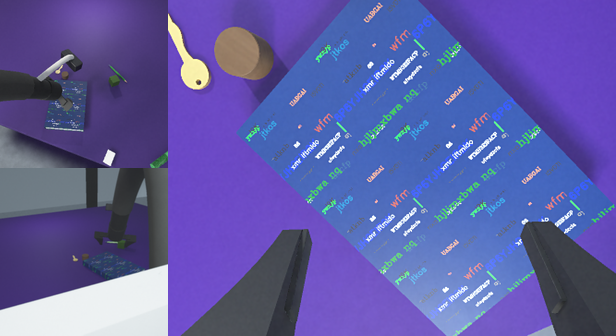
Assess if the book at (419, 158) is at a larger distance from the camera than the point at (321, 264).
No.
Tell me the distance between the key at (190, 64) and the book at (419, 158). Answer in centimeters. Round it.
17 centimetres.
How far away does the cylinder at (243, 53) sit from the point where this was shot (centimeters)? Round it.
20 centimetres.
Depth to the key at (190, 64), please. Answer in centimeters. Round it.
22 centimetres.
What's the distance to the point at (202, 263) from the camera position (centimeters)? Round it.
25 centimetres.
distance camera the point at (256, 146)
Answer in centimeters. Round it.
21 centimetres.
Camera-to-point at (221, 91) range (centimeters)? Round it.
22 centimetres.
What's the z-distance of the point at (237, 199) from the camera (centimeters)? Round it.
24 centimetres.
